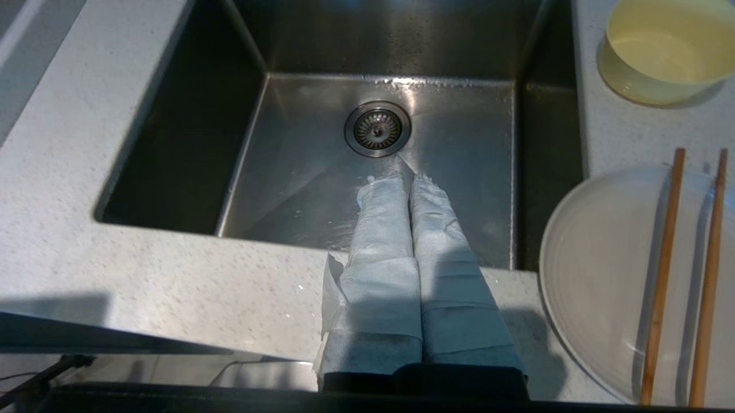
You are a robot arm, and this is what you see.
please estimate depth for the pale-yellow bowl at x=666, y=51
387 millimeters
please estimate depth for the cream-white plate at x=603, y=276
297 millimeters
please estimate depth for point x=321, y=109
696 millimeters
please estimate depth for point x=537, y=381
280 millimeters
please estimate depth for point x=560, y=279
293 millimeters
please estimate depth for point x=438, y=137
634 millimeters
